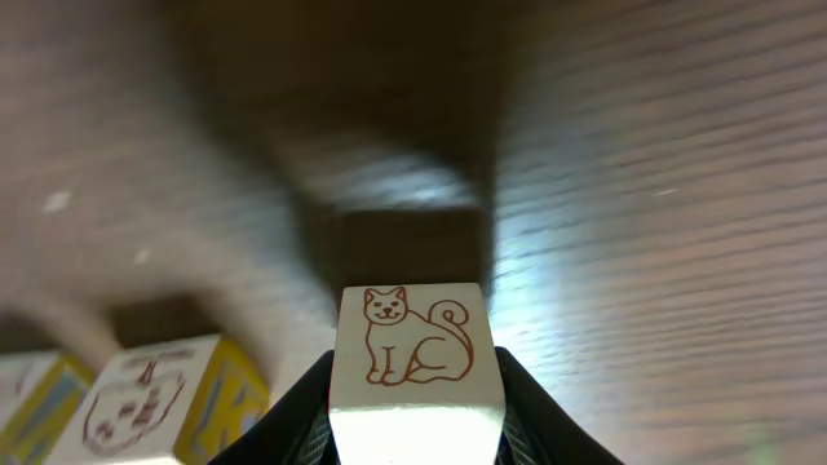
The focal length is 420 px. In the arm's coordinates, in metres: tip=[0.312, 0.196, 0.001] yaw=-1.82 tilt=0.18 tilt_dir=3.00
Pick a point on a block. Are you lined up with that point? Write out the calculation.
Block: pixel (418, 398)
Going straight down, the gripper lands at: (408, 384)
Offset right in the picture ≈ 0.002 m
Offset up in the picture ≈ 0.014 m, after correcting for the viewing angle (in raw pixels, the point is below the landing spot)
Picture right, in the arm's axes = (cos(yaw), sin(yaw)) = (cos(-1.82), sin(-1.82)) = (-0.247, -0.969)
Picture up, in the arm's axes = (-sin(yaw), cos(yaw)) = (0.969, -0.247)
Move = offset right × picture right + offset up × picture up = 0.002 × (-0.247, -0.969) + 0.014 × (0.969, -0.247) = (0.013, -0.005) m
New position = tip + move = (0.312, 0.196) + (0.013, -0.005) = (0.325, 0.191) m
Distance to move = √(0.013² + (-0.005)²) = 0.014 m
Lined up (within 0.02 m)? 0.014 < 0.02, so yes
